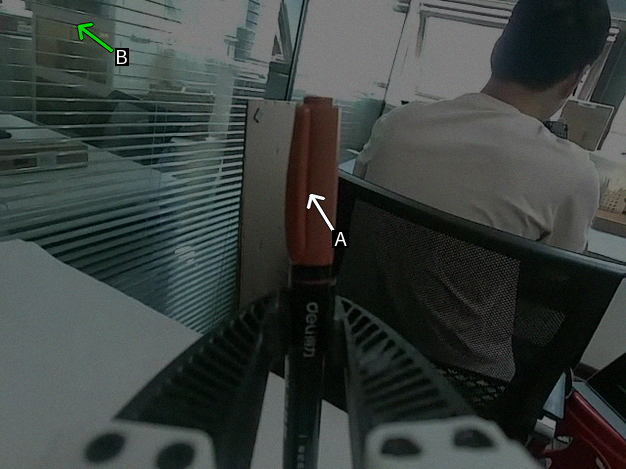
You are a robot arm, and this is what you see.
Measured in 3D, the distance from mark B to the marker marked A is 34.9 inches.
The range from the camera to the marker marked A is 4.8 inches.
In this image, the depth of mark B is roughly 31.5 inches.
